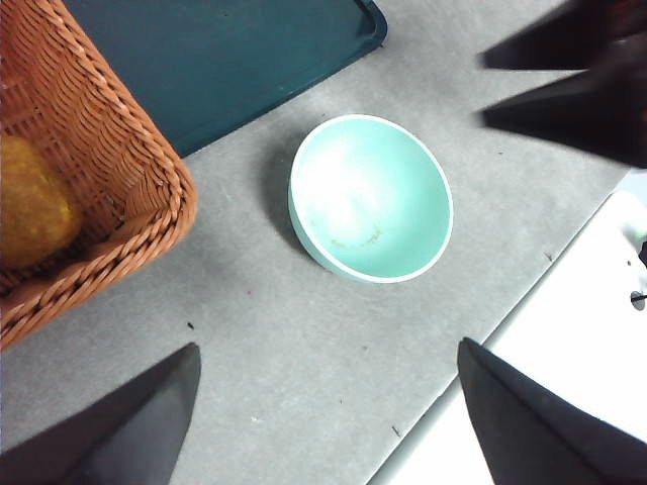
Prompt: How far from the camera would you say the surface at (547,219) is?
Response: 437 millimetres

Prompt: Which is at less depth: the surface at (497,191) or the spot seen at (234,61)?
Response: The spot seen at (234,61)

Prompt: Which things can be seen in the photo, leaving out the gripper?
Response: There is a mint-coloured bowl, a woven basket with a brownish-orange rounded item in it, a dark tray and a grey surface.

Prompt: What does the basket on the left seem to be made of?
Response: It seems to be made of woven wicker or a wicker-like material.

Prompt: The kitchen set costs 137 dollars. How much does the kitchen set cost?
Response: 137 dollars

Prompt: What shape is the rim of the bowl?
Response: The rim of the bowl is round.

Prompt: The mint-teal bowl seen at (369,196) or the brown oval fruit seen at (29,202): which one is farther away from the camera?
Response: The mint-teal bowl

